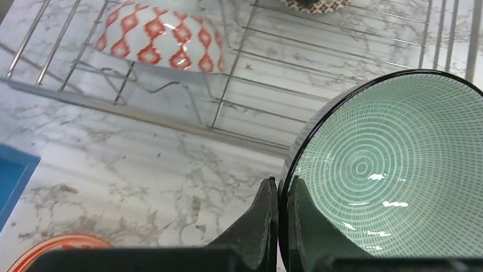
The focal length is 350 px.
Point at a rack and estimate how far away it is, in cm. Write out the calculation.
Position in the image: (293, 60)
Opposite edges: (21, 41), (476, 41)
Size in pixels = 476 - 21 = 455 px
Real size ≈ 48.0 cm
Depth = focal length × real size / size in pixels = 350 × 48.0 / 455 = 36.9 cm
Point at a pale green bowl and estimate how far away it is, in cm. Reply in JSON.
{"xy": [403, 160], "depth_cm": 17.2}
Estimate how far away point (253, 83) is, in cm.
39.2
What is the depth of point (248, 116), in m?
0.381
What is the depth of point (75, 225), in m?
0.349
